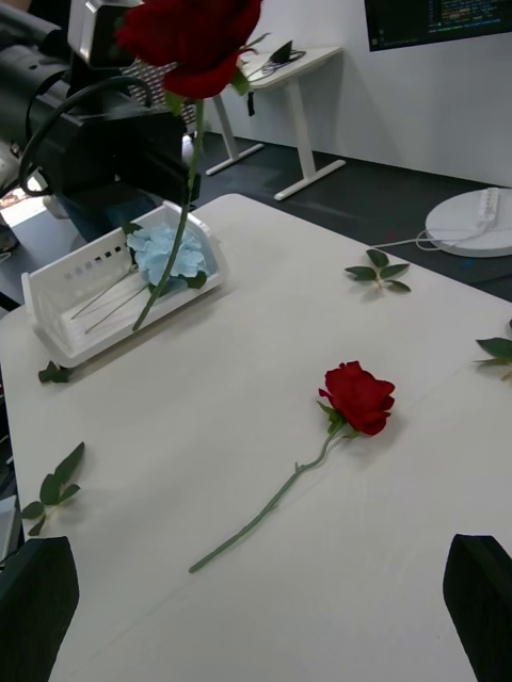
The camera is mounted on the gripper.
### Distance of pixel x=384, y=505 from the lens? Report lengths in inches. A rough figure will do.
about 17 in

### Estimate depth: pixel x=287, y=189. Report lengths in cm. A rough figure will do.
about 284 cm

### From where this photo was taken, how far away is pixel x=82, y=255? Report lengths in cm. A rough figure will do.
about 93 cm

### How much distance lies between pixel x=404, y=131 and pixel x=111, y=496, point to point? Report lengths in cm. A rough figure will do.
about 257 cm

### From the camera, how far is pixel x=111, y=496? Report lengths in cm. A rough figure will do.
about 55 cm

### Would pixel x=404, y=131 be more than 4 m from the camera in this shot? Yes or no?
no

